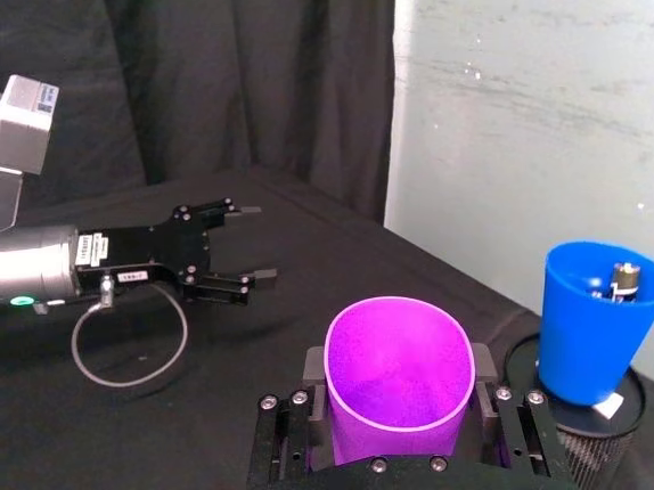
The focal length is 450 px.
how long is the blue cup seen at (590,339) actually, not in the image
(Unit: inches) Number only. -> 4
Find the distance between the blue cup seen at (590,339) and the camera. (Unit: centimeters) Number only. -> 23
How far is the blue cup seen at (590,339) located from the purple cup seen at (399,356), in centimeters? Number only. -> 12
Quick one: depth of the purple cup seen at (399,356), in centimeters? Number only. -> 17
